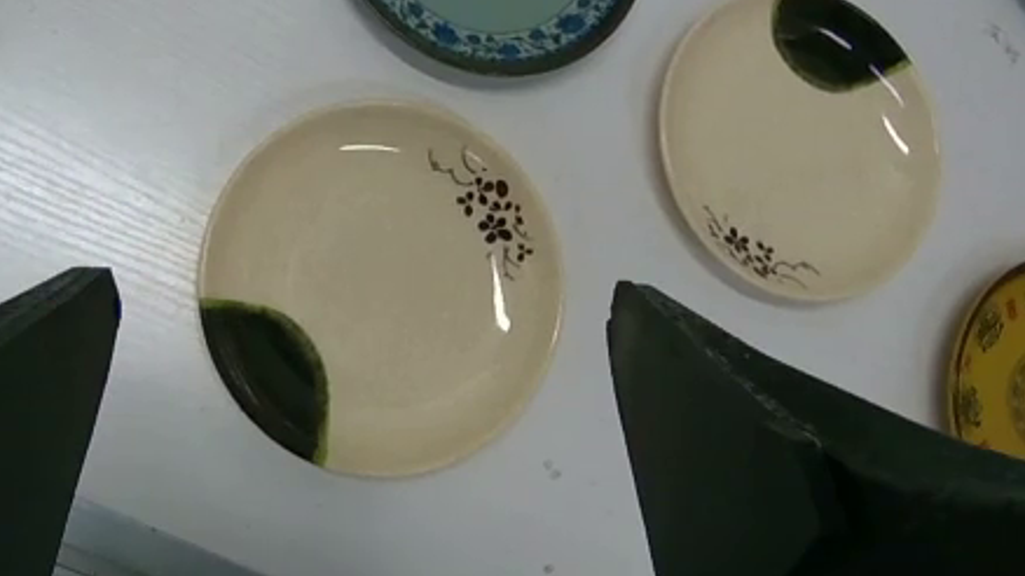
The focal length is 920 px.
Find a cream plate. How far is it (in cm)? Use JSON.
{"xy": [796, 115], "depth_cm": 44.5}
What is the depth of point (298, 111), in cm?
38.9
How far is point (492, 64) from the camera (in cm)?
40.0
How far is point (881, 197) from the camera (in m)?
0.449
